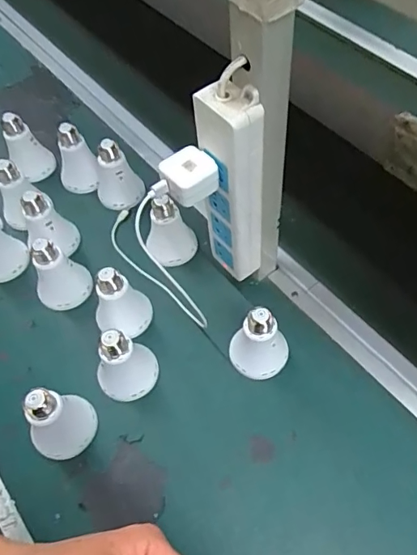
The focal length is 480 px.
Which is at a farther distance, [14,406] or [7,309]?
[7,309]

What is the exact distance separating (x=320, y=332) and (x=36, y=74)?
2.333 ft

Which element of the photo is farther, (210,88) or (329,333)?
(329,333)

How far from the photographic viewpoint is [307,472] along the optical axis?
18.49 inches

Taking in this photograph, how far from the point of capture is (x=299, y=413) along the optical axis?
504 millimetres

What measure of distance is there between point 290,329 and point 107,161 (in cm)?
32.2

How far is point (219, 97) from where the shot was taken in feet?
1.28

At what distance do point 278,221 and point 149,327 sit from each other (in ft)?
0.63

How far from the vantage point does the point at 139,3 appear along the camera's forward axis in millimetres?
1216

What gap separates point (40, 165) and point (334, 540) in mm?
610

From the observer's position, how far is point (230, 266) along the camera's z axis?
0.54m

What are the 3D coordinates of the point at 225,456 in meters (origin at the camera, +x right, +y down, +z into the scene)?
(0.018, 0.183, 0.486)

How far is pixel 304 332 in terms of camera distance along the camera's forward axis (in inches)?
21.85

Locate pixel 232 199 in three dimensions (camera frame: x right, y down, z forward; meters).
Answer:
(0.023, -0.073, 0.451)

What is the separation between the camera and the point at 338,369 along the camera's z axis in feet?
1.74

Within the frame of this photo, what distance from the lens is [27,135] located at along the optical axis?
0.70m

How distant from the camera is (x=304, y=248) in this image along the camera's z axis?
27.81 inches

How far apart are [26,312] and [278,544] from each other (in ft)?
1.28

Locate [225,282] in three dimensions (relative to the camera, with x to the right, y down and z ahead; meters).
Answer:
(0.021, 0.007, 0.584)

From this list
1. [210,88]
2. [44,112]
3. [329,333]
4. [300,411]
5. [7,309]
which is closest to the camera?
[210,88]

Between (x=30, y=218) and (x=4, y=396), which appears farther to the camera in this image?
(x=30, y=218)

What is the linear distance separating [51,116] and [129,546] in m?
0.73

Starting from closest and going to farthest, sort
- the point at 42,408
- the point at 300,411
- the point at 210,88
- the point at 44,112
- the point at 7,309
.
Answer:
the point at 210,88 → the point at 42,408 → the point at 300,411 → the point at 7,309 → the point at 44,112
